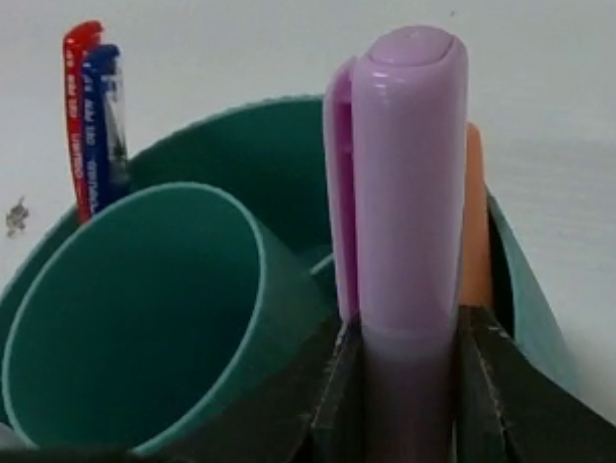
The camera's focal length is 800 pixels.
How much extra depth does the spot at pixel <33, 140> have over the spot at pixel <285, 178>? Tell me briefly.
=> 8.2in farther.
As seen in the photo, which lies farther from the camera: the spot at pixel <364, 286> or the spot at pixel <574, 338>? Answer in a sentence.
=> I'd go with the spot at pixel <574, 338>.
Check the photo: how much farther is the spot at pixel <566, 138> than the spot at pixel <445, 288>? Tell me briefly.
=> By about 6.4in.
Tell me the distance from the camera to the spot at pixel <604, 294>. Answer in a sentence.
=> I'd estimate 9.6in.
